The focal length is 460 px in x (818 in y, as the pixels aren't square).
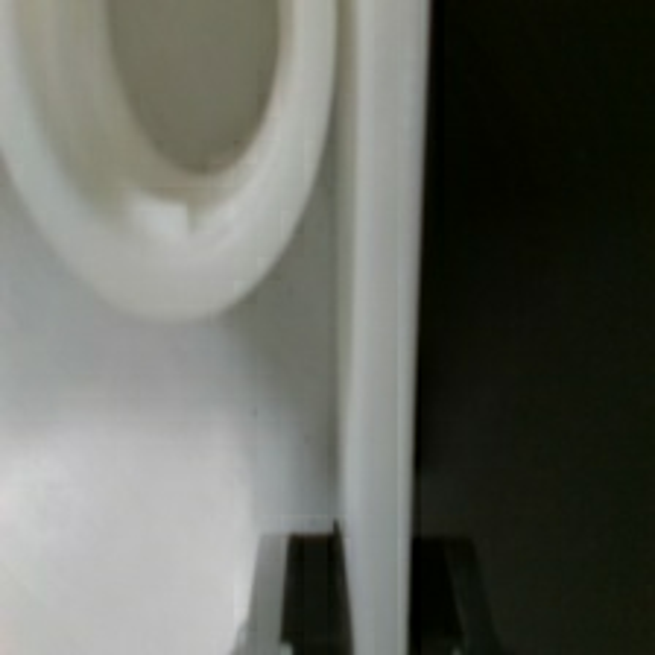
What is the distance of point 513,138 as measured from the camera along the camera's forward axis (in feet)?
0.328

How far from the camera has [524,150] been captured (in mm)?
101

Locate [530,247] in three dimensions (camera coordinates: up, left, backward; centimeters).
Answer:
(1.0, -4.5, -10.4)

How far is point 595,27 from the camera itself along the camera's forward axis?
0.097 meters

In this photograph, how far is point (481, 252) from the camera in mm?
103

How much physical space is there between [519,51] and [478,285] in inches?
1.14

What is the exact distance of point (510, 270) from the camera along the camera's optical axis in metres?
0.105

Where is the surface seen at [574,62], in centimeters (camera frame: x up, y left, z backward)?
(3.1, -5.1, -9.8)

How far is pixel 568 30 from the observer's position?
9.7 cm

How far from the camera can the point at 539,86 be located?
0.099 metres

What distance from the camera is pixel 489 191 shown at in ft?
0.333

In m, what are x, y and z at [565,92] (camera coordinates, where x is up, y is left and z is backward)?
(0.028, -0.050, -0.099)

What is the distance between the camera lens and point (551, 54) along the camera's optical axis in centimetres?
9.8
